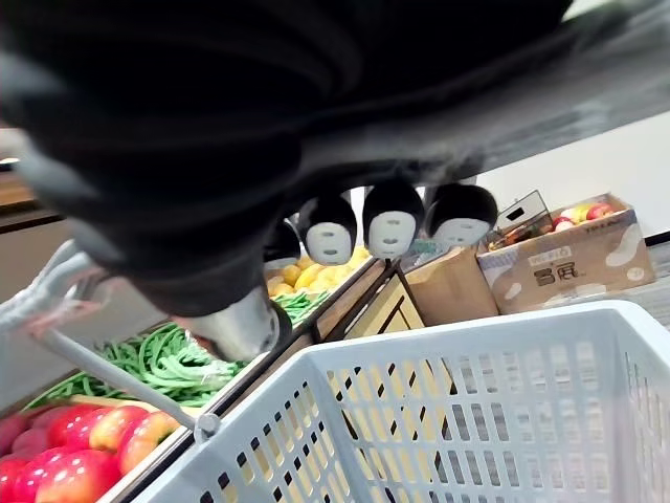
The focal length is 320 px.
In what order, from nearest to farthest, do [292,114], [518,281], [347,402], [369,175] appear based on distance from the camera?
[292,114] → [369,175] → [347,402] → [518,281]

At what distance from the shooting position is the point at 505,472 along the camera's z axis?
24.4 centimetres

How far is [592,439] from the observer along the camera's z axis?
0.713ft

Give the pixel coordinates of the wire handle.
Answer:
(114, 374)

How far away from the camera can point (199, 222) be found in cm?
5.7

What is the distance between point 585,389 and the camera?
212 millimetres

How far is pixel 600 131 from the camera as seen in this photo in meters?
0.075

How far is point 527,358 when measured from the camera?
0.749 feet

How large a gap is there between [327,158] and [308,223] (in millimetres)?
24

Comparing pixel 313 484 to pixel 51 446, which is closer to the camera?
pixel 313 484

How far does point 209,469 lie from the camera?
0.679 ft

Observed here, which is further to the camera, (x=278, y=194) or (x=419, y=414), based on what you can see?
(x=419, y=414)

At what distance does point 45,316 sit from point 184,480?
12.7cm

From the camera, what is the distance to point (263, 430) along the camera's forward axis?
24.6 centimetres

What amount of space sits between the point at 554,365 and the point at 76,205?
27.6cm

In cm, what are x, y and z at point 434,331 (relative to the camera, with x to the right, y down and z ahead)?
(8.7, 5.5, 25.6)

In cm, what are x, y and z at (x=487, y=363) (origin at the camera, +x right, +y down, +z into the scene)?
(12.1, 7.5, 23.8)

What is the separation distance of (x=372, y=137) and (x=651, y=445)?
0.216 metres
